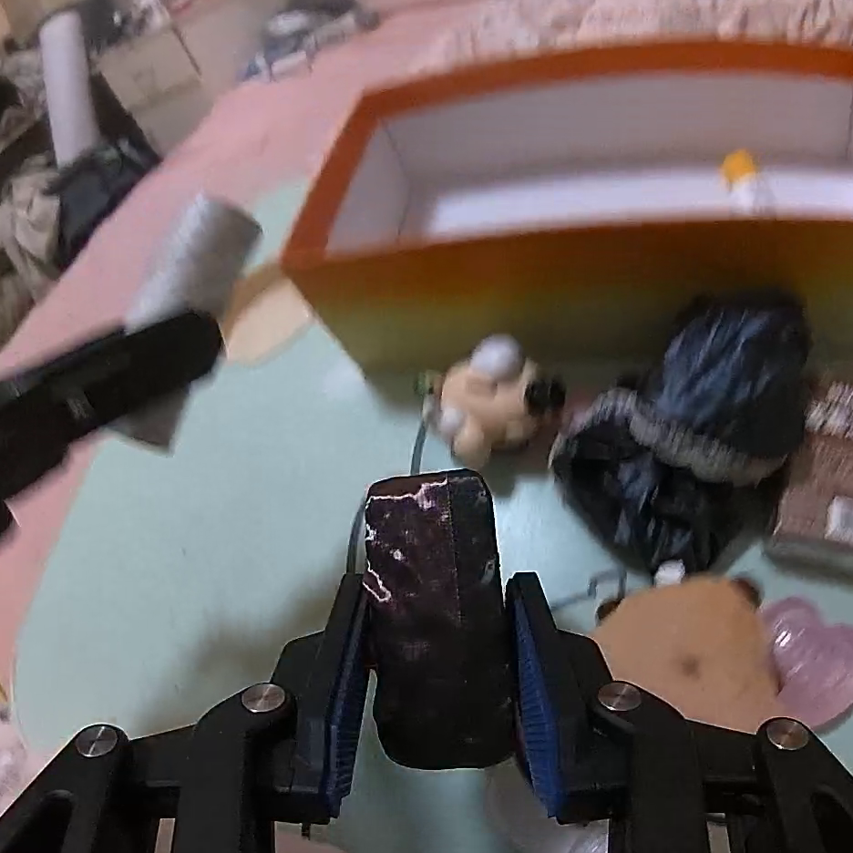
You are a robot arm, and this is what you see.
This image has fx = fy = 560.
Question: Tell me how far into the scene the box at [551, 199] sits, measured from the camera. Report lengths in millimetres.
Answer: 244 mm

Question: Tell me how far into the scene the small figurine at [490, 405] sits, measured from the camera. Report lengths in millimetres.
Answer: 170 mm

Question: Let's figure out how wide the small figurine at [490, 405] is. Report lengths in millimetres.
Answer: 37 mm

